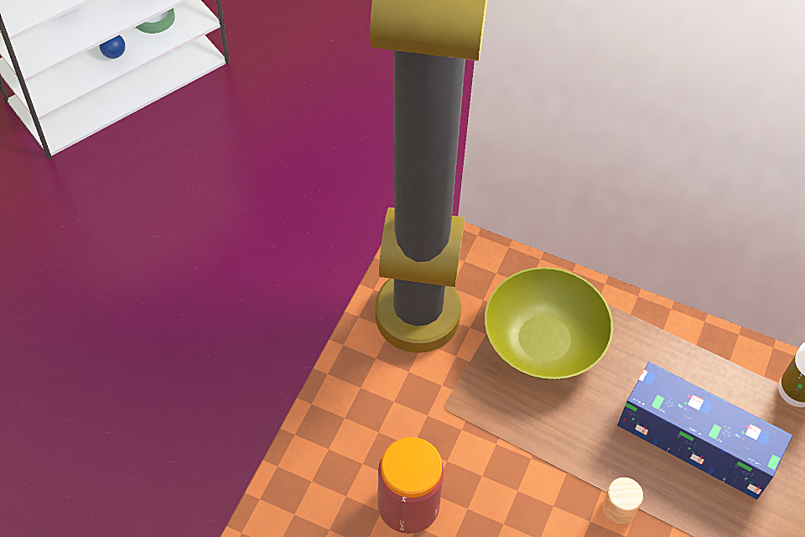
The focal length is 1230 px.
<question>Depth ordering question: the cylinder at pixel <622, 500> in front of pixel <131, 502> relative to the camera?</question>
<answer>yes</answer>
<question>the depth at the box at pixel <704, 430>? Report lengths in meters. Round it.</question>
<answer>1.6 m</answer>
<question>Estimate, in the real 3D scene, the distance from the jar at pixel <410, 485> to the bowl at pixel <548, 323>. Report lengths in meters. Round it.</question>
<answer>0.4 m</answer>
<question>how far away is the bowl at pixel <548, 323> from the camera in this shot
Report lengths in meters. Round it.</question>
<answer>1.7 m</answer>
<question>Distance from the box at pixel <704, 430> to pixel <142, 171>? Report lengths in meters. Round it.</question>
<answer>1.7 m</answer>
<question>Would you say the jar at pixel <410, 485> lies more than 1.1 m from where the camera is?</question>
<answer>yes</answer>
